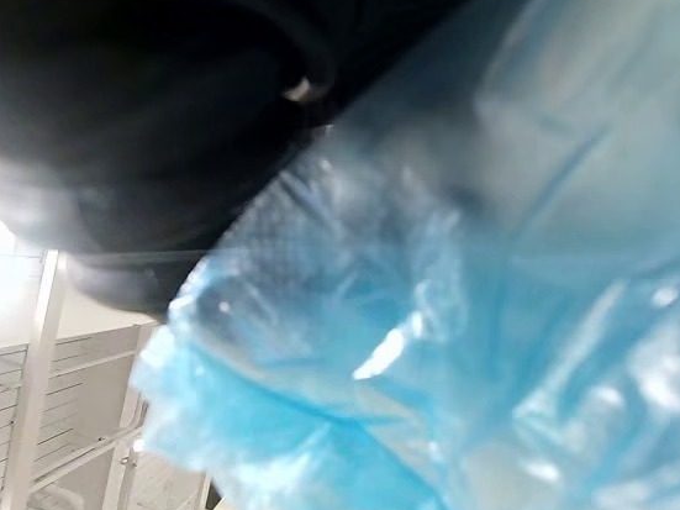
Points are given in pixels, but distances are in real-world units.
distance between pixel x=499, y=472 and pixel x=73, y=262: 9 centimeters
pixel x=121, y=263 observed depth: 8 centimeters
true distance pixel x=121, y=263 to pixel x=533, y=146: 8 centimeters
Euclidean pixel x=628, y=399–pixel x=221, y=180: 8 centimeters
